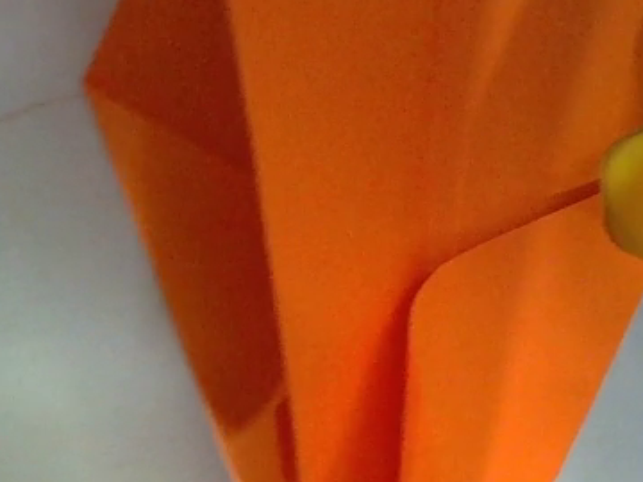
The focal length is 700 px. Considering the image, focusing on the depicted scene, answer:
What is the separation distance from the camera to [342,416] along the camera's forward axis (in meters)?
0.102

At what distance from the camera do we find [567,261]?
0.123m

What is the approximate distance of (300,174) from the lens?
10.0cm

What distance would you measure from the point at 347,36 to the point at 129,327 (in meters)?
0.051

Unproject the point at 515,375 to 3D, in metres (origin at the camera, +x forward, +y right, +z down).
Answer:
(0.120, 0.034, 0.023)

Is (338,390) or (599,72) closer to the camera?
(338,390)

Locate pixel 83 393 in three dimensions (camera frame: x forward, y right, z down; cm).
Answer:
(9.3, -3.2, 2.0)

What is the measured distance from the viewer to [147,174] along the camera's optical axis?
0.093 meters

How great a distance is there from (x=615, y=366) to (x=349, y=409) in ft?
0.220

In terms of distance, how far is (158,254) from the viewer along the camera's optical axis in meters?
0.094

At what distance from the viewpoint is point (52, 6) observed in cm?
8.7

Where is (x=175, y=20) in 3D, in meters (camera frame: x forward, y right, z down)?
(0.091, -0.018, -0.028)

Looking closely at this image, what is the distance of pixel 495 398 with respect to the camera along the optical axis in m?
0.118

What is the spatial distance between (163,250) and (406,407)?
44 mm

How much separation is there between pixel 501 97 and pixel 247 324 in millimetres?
55

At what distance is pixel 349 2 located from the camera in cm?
10.1

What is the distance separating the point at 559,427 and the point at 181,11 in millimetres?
97

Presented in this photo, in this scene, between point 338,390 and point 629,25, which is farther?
point 629,25

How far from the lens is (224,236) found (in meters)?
0.098

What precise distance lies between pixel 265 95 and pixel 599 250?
6.9 centimetres
